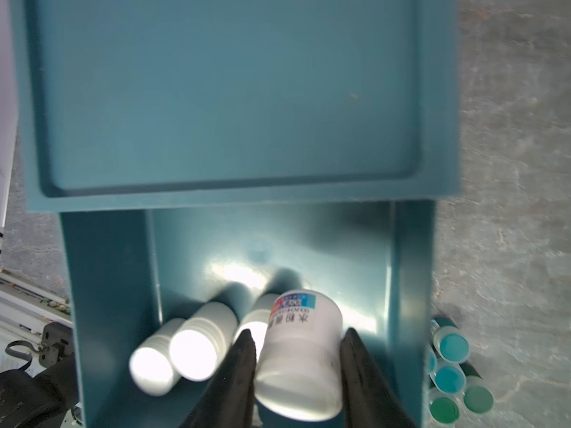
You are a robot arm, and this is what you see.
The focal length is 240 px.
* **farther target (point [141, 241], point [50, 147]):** point [141, 241]
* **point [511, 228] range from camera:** 26.8 cm
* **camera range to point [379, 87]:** 8.1 cm
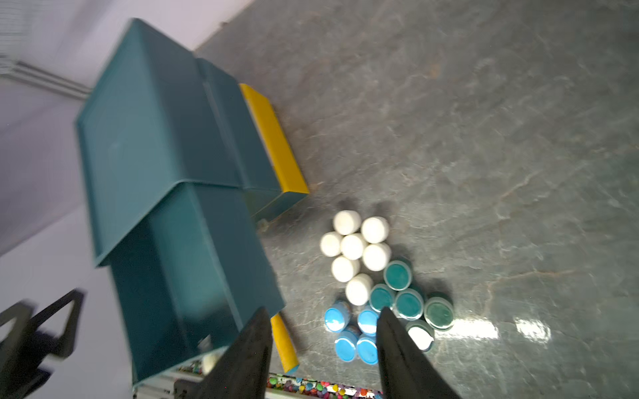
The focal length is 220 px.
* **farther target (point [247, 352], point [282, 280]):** point [282, 280]
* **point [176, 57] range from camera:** 26.4 cm
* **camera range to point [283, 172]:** 33.8 cm
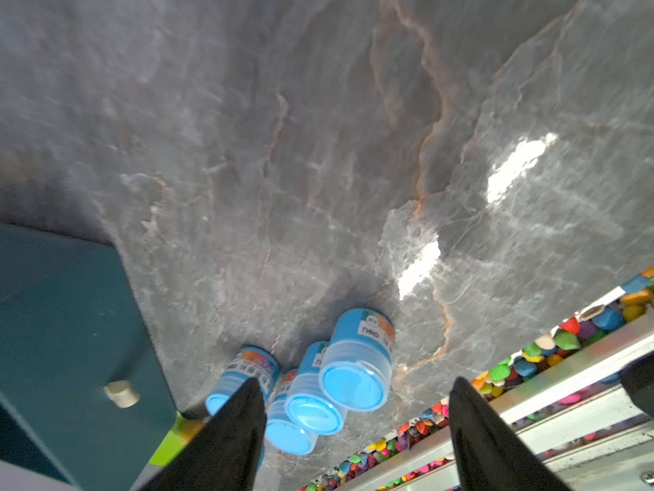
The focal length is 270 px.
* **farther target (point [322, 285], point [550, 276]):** point [322, 285]
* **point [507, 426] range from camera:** 7.0 cm
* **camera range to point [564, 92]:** 8.1 cm
